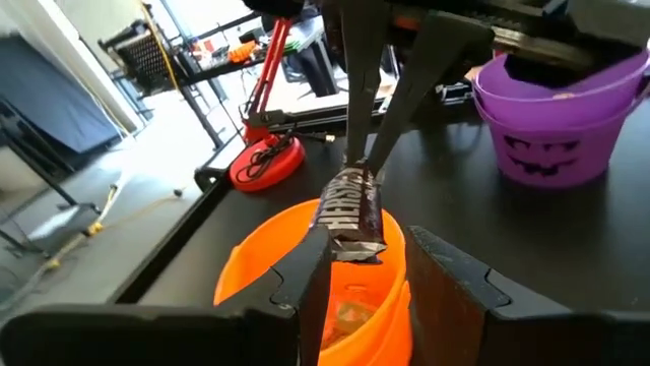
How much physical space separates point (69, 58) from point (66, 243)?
2450mm

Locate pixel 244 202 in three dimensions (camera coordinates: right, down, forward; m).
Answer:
(-0.144, 0.029, 0.567)

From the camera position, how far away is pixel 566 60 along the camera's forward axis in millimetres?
147

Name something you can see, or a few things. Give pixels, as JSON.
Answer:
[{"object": "orange cup", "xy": [334, 295]}]

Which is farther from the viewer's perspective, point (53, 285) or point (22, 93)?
point (22, 93)

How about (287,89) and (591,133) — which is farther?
(287,89)

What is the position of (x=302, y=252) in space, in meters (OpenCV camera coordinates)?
(-0.007, 0.017, 0.083)

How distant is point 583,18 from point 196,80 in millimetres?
2340

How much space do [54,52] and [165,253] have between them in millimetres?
4726

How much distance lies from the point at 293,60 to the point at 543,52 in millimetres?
2549

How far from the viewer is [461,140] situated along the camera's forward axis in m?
0.484

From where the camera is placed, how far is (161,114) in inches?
171.07

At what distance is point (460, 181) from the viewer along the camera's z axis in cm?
41.8

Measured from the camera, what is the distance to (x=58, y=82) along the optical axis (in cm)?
388.3

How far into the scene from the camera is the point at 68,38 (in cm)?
365.8

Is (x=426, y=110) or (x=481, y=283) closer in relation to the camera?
(x=481, y=283)

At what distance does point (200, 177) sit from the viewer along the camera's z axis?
0.657 metres

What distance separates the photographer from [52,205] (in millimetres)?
3224
